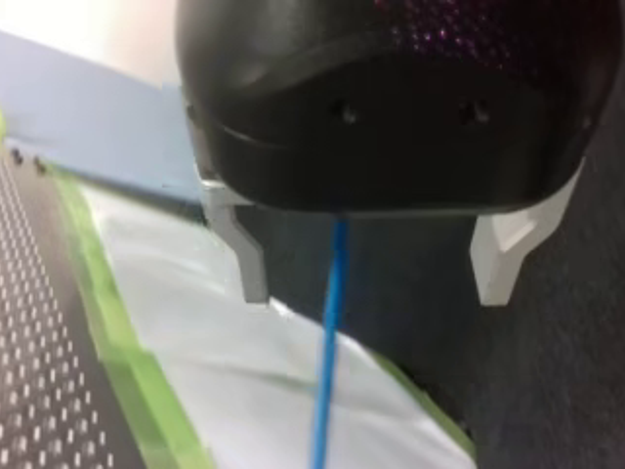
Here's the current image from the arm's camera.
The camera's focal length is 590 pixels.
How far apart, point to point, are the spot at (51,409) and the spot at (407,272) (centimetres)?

52.4

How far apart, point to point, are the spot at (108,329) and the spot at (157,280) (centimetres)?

16.3

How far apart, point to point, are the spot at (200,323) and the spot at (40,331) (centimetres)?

19.0

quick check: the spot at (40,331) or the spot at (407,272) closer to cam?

spot at (40,331)

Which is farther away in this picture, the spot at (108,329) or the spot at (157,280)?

spot at (157,280)

